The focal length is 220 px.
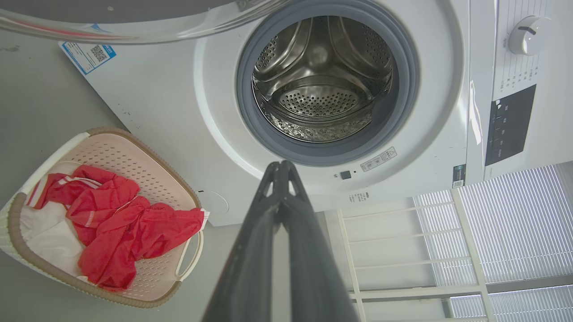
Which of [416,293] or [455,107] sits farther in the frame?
[416,293]

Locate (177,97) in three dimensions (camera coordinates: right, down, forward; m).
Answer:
(-0.224, -0.123, 0.456)

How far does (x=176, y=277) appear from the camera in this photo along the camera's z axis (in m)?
0.42

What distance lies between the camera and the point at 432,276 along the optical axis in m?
1.70

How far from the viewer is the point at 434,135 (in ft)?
1.42

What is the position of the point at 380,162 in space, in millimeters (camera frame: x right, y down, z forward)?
(219, 15, 505)

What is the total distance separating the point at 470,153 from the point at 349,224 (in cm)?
173.7

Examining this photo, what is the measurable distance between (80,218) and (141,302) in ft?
0.61

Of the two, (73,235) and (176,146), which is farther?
(176,146)

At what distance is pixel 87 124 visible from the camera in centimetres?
46.9

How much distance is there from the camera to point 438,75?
1.238 feet

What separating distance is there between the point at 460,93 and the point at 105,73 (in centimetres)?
69.6

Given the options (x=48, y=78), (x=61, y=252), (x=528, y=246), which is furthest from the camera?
(x=528, y=246)

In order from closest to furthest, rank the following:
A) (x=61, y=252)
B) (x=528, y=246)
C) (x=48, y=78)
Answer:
(x=61, y=252) → (x=48, y=78) → (x=528, y=246)

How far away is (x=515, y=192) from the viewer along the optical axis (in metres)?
1.61

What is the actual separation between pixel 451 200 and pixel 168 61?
7.079 ft

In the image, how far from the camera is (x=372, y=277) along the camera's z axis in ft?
6.13

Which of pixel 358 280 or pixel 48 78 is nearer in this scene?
pixel 48 78

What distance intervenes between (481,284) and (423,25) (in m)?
2.11

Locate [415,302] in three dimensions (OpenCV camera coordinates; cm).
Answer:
(104.0, 116.9, 170.3)

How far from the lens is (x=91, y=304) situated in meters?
0.40

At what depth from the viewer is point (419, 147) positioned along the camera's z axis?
460 millimetres

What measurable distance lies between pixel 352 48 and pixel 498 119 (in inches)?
17.07
